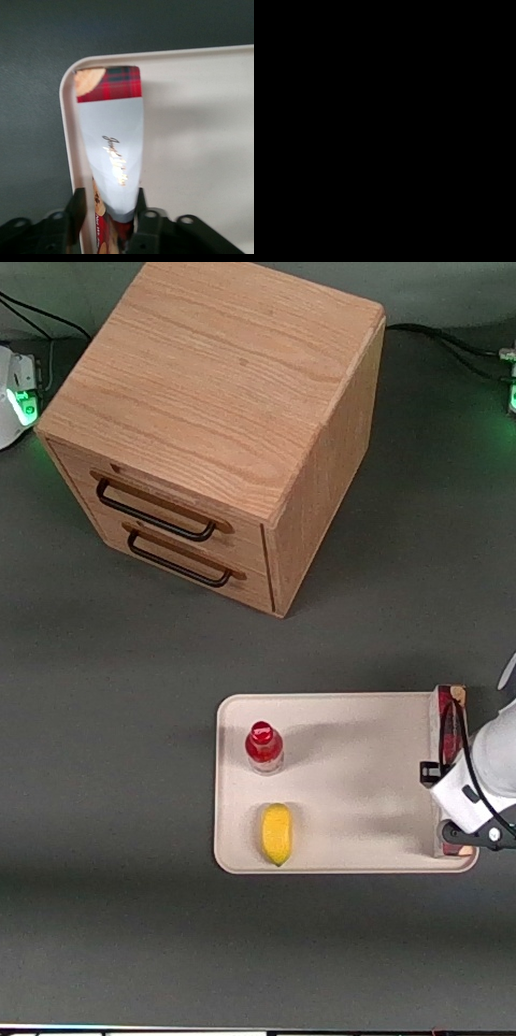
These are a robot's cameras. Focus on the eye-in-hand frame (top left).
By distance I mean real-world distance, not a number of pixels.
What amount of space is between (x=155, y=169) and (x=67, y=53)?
0.15 metres

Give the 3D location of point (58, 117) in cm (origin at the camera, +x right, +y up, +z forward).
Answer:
(-6.8, 1.0, 20.3)

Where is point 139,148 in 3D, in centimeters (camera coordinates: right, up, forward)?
(0.8, -1.3, 12.8)

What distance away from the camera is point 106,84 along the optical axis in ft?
0.40

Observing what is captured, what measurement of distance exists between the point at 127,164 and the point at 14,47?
0.16 m

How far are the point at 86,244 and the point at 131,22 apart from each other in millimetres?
229

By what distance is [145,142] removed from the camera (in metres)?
0.21

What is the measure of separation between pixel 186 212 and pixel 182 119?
0.10m

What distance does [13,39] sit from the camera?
7.47 inches

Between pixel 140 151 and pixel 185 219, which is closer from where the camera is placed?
pixel 185 219

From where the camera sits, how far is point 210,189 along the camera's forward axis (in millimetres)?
223

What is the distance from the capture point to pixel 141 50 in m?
0.20

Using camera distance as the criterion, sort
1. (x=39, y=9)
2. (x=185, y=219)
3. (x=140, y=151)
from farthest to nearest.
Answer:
(x=39, y=9) → (x=140, y=151) → (x=185, y=219)

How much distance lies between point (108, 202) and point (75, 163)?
3.18 inches

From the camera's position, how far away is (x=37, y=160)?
0.20 metres

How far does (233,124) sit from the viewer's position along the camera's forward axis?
0.711 feet

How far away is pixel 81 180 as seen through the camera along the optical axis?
20.8 cm

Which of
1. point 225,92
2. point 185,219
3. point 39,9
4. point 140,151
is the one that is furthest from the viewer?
point 225,92

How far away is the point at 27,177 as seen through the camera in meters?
0.20

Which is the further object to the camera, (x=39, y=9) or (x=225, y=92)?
(x=225, y=92)

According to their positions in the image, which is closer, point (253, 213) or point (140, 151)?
point (140, 151)

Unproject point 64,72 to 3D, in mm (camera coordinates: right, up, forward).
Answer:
(-61, 53, 198)

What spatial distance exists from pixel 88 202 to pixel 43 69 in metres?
0.14
